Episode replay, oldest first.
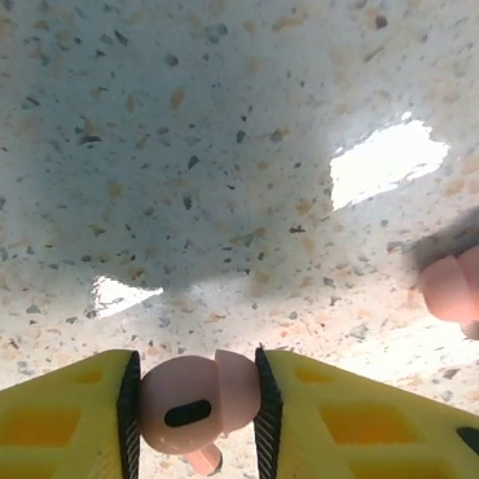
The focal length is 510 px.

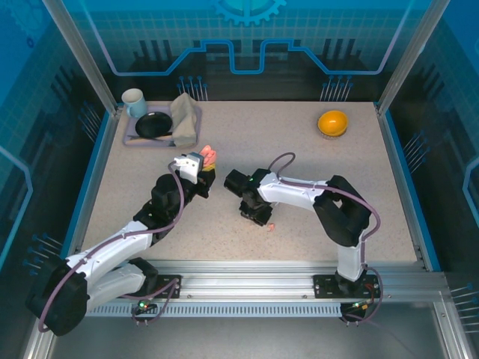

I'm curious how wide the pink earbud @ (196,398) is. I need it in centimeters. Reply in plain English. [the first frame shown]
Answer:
2.0 cm
